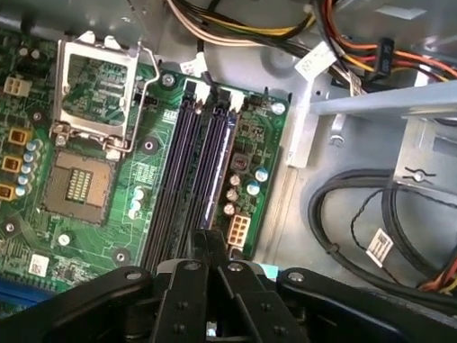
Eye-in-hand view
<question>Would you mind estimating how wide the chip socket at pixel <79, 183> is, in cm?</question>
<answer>4.1 centimeters</answer>
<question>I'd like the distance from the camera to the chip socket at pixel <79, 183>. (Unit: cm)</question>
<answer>22.8 centimeters</answer>
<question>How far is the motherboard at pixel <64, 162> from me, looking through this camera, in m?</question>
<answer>0.226 meters</answer>
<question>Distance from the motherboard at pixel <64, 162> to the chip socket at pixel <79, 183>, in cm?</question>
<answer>1.6 centimeters</answer>
